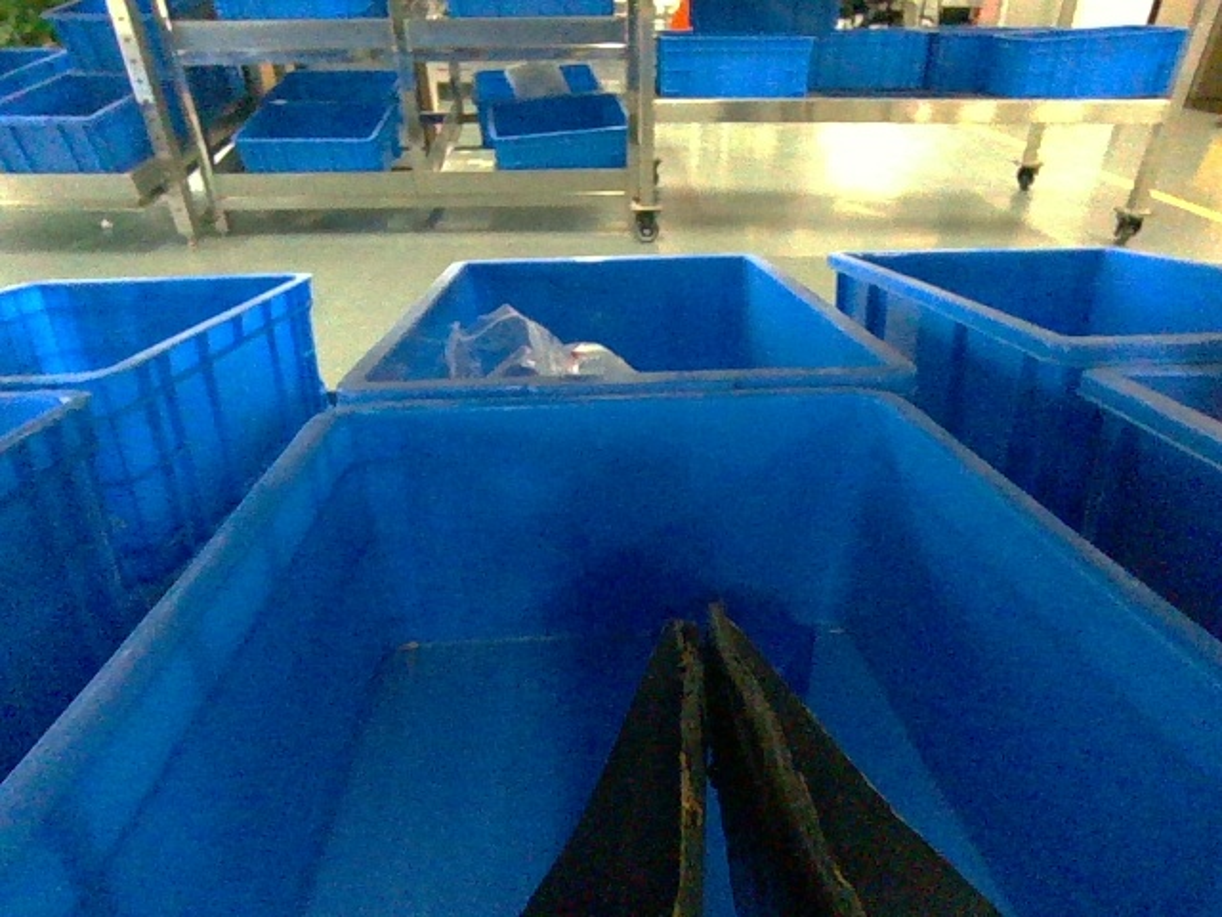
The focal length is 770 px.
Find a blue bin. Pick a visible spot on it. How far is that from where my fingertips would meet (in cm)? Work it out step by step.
Where the fingertips would meet: at (696, 649), depth ≈ 10.0 cm
Blue bin: at (739, 323), depth ≈ 86.2 cm
Ahead = object depth − fingertip depth = 86.2 − 10.0 = 76.2 cm
Right of the fingertips ≈ 11.5 cm
Down from the fingertips ≈ -19.4 cm
Total distance = √(ahead² + right² + down²) = √(76.2² + 11.5² + (-19.4)²) = 79.5 cm
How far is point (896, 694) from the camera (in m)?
0.411
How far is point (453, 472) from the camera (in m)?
0.434
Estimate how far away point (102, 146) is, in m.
1.981
